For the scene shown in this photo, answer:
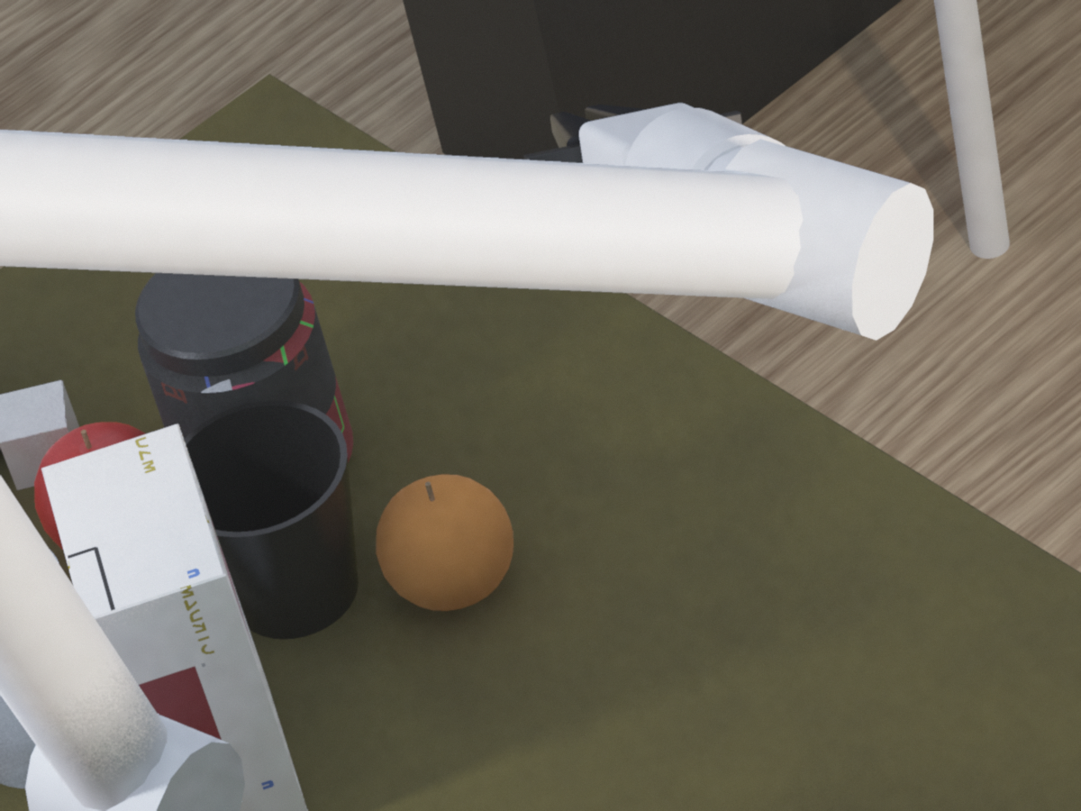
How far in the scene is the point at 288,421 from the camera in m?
1.87

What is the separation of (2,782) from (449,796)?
0.676ft

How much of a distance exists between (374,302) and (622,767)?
334 millimetres

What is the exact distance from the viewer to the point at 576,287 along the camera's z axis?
142.0cm

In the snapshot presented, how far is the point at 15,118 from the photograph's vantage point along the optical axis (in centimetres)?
322.2

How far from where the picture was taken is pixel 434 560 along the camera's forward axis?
183.3 centimetres

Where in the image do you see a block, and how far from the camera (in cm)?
(32, 427), 195.7 cm

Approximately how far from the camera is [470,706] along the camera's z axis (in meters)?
1.83

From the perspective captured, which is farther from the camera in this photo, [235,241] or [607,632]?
[607,632]

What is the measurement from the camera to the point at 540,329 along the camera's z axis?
1990 mm

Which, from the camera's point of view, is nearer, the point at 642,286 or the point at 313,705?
the point at 642,286

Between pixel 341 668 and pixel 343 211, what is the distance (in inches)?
20.78

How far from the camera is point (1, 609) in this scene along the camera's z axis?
145.4 centimetres

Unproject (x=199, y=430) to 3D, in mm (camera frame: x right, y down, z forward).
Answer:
(-153, 11, 1863)

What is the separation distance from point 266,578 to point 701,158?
1.307ft

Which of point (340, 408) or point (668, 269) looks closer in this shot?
point (668, 269)

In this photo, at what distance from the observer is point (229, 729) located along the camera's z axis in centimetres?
173.5

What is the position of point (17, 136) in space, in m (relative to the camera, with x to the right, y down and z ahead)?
(-0.167, -0.086, 1.327)
